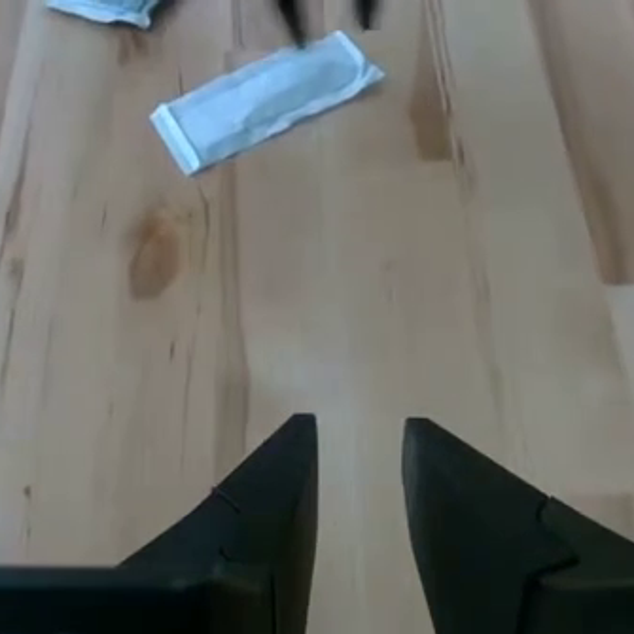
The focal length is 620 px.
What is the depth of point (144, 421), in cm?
19.5
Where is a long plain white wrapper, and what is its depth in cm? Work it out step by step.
Pixel: (301, 82)
Edge pixels: (166, 144), (362, 53)
Span in pixels = √((362 - 166)² + (144 - 53)²) = 216 px
True span ≈ 9.1 cm
Distance from the camera = focal length × true span / span in pixels = 620 × 9.1 / 216 = 26.1 cm
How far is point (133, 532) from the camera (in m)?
0.182
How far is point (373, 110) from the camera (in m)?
0.246
